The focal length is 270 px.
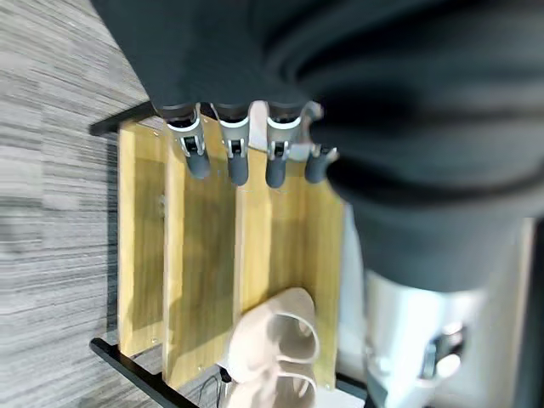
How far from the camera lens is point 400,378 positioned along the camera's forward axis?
0.076 meters

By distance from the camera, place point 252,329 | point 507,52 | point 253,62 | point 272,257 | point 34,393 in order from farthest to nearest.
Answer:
1. point 34,393
2. point 272,257
3. point 252,329
4. point 253,62
5. point 507,52

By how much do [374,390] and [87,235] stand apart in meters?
0.744

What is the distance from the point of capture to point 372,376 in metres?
0.084

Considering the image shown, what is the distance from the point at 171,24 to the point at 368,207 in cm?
6.0

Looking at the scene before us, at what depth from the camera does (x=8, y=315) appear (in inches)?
20.91

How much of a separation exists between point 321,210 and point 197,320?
1.172 feet

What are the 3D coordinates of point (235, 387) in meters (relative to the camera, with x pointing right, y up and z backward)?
(-0.061, -0.240, -0.386)

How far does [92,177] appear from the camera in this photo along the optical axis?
0.645 metres

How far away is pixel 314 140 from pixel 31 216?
712 millimetres

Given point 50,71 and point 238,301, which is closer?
point 238,301

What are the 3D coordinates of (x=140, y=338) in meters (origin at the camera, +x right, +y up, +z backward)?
(-0.334, -0.287, -0.653)

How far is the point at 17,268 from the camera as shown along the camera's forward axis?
1.770 feet

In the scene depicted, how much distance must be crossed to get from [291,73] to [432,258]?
0.056 meters

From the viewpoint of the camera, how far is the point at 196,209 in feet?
1.817

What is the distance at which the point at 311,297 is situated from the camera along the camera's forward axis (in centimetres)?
59.6

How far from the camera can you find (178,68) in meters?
0.074

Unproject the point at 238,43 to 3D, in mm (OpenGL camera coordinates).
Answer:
(-9, 42, -63)

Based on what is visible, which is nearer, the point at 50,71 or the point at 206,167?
the point at 206,167

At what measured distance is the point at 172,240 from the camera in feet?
1.700

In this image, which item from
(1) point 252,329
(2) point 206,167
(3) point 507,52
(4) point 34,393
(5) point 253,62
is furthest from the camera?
(4) point 34,393

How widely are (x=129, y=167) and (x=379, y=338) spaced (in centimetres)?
67.9
